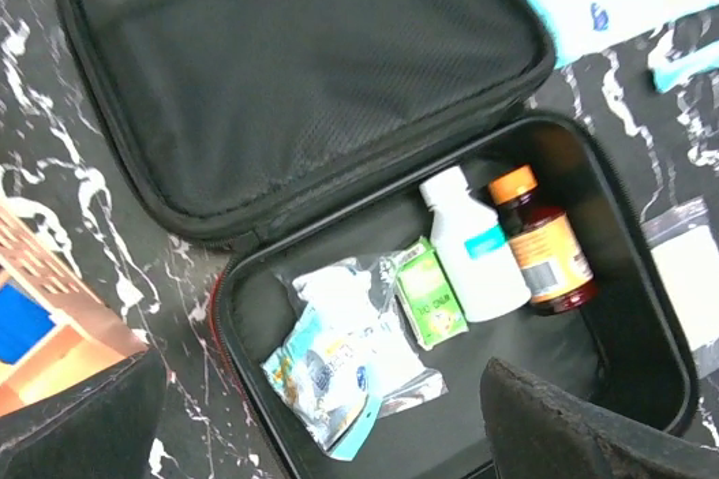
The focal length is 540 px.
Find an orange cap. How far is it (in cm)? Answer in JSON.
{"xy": [513, 184], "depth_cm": 35.7}
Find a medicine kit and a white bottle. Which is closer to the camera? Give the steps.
Medicine kit: at (279, 105), depth ≈ 29.2 cm
White bottle: at (467, 238), depth ≈ 34.3 cm
Depths: 29.2 < 34.3
Closer to the camera: medicine kit
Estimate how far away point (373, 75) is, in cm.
30.0
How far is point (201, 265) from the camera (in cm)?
36.6
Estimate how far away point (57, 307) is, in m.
0.274
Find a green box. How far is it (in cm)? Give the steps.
Location: (427, 299)
Edges: (406, 251), (446, 339)
Span in the image = √((446 − 406)² + (339 − 251)²) = 97 px
Physical span ≈ 6.5 cm
Depth = focal length × physical span / span in the image = 540 × 6.5 / 97 = 36.2 cm
